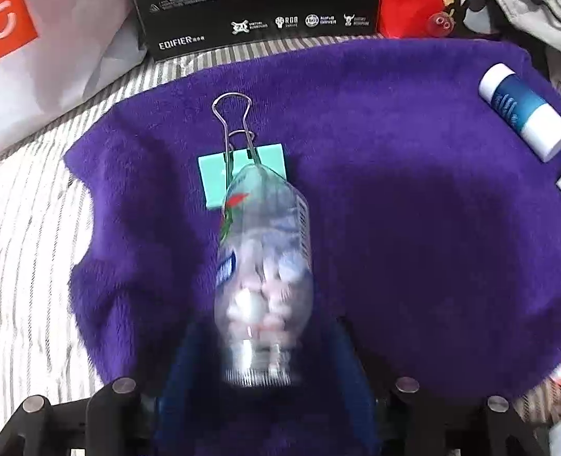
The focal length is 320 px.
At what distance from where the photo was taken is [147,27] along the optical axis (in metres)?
0.211

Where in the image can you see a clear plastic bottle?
[265, 266]

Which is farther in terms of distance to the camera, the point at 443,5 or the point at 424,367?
the point at 443,5

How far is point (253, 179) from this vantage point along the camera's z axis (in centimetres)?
12.4

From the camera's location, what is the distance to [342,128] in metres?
0.183

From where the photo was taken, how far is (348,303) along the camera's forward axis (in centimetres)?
13.2

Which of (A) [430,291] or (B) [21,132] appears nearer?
(A) [430,291]

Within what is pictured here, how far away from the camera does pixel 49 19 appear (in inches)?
5.29

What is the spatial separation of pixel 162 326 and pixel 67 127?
0.207 meters

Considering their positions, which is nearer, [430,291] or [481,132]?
[430,291]

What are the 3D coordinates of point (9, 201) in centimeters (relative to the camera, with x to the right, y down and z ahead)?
(-20.6, -2.3, 17.8)

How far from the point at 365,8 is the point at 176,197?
0.782 ft

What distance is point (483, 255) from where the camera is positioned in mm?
140

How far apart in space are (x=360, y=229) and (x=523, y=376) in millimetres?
112

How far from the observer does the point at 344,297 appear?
13.3 cm

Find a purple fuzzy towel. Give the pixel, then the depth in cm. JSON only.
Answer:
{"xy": [427, 220], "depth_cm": 15.1}

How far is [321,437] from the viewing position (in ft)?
0.339

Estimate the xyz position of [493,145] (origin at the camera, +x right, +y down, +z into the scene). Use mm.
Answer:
(145, -57, 178)

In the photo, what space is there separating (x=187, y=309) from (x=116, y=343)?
3.7 cm
